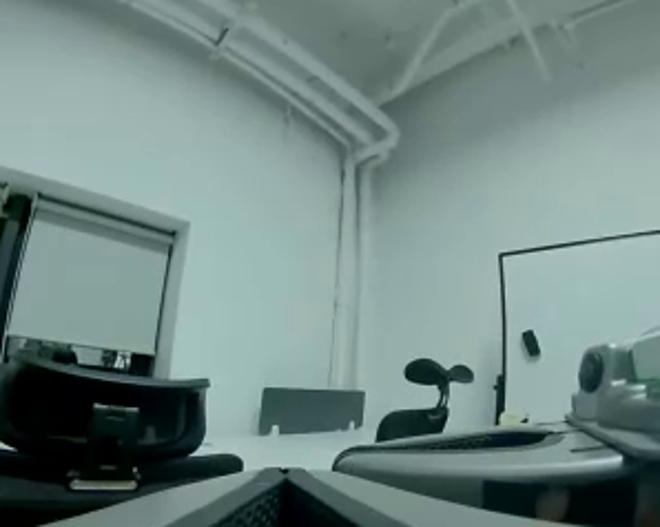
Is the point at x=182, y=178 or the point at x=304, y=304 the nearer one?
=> point at x=182, y=178
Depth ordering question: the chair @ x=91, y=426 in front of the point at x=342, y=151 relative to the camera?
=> yes
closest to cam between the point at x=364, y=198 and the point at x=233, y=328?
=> point at x=233, y=328
